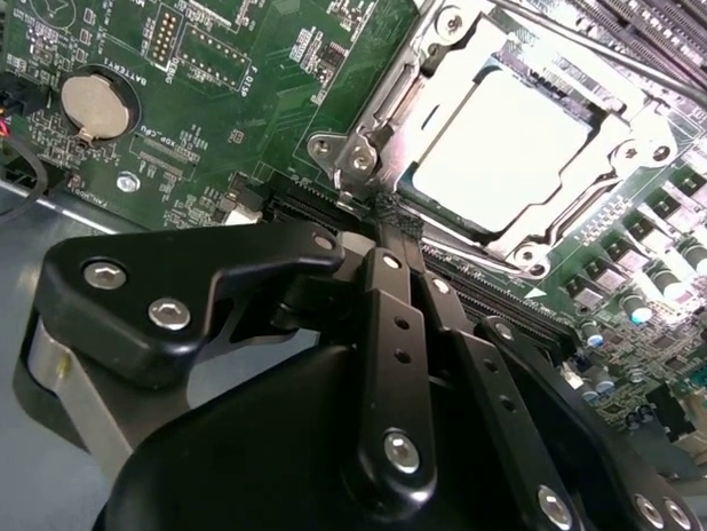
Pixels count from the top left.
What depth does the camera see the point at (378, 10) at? Approx. 123 mm.
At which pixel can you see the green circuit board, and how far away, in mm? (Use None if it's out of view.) (219, 92), 138 mm
